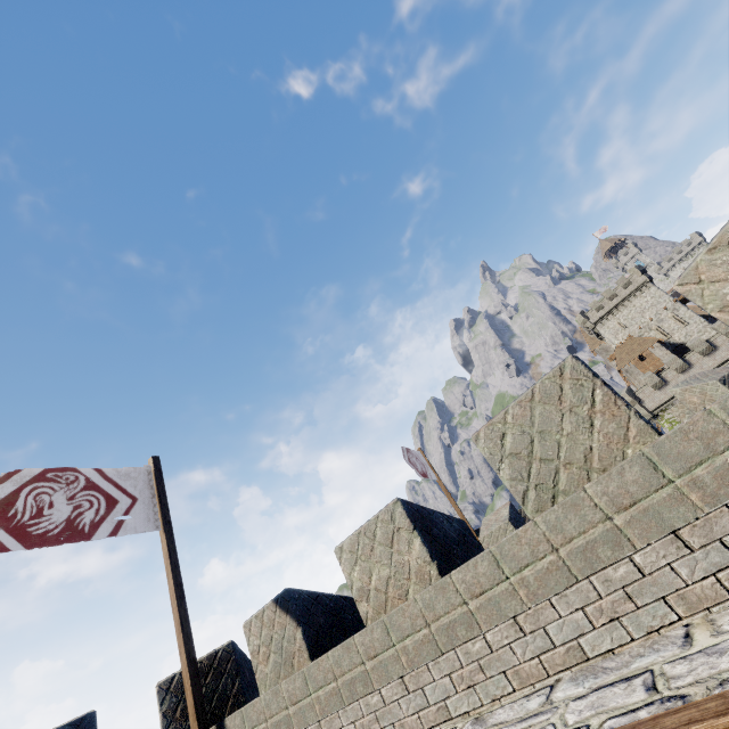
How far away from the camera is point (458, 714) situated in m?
3.40

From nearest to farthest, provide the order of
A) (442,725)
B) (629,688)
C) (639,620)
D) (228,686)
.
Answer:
(629,688), (639,620), (442,725), (228,686)

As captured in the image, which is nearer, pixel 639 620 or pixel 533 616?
pixel 639 620

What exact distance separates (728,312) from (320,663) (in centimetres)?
566

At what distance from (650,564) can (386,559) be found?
8.82 ft

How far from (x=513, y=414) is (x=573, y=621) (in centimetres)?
178

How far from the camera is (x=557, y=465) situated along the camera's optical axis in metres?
3.44

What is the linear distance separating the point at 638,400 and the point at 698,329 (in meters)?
18.4

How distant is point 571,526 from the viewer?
3.06 m

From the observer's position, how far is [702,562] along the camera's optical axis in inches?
101

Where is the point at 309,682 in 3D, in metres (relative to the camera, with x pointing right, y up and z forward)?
(-0.69, -3.97, 4.54)

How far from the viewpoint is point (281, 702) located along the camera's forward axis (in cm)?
477

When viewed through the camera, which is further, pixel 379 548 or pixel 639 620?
pixel 379 548

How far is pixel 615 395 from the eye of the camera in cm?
325

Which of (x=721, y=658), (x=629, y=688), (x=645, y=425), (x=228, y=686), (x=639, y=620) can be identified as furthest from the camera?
(x=228, y=686)

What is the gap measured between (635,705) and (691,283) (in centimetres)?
324

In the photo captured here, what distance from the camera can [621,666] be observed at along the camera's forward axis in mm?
2539

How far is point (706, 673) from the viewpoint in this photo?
6.36 ft

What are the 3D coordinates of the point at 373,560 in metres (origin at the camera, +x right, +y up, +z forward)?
(0.11, -2.46, 4.56)

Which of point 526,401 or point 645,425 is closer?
point 645,425

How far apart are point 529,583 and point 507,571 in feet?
0.63

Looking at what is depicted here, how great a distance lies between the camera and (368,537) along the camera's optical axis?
4656 mm

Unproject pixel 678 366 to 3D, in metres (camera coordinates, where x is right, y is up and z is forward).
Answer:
(37.24, -0.20, 43.25)
